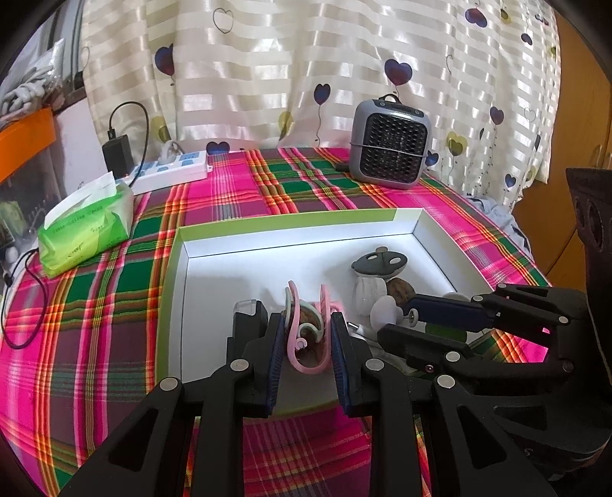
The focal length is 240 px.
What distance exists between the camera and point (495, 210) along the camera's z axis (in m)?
0.477

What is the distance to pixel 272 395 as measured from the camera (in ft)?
0.235

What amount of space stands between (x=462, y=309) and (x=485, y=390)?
6.4cm

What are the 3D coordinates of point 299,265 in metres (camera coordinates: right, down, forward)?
(-0.005, 0.005, 0.200)

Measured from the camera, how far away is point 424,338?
0.103m

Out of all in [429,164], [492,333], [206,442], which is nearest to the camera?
[206,442]

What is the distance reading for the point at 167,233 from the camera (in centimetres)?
22.1

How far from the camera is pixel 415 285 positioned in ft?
0.637

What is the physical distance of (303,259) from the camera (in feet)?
0.678

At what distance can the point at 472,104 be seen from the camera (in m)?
0.420

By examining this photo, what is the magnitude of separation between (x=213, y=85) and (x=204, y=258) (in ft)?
1.031

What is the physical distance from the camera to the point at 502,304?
10.3 centimetres

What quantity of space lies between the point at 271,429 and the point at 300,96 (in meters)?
0.463

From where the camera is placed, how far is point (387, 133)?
0.933 feet

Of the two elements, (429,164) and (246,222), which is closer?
(246,222)

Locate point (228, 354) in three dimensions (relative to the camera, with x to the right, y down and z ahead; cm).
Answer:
(-4.2, 5.2, 11.7)

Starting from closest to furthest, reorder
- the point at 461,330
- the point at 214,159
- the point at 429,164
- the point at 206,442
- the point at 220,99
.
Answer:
1. the point at 206,442
2. the point at 461,330
3. the point at 220,99
4. the point at 214,159
5. the point at 429,164

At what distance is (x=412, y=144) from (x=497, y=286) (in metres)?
0.252

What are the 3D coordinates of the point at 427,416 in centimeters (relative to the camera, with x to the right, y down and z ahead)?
(4.3, 5.6, 6.2)

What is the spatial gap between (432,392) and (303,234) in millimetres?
169

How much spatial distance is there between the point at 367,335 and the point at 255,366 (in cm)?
8.5

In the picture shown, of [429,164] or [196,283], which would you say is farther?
[429,164]

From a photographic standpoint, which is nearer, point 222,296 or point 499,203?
point 222,296
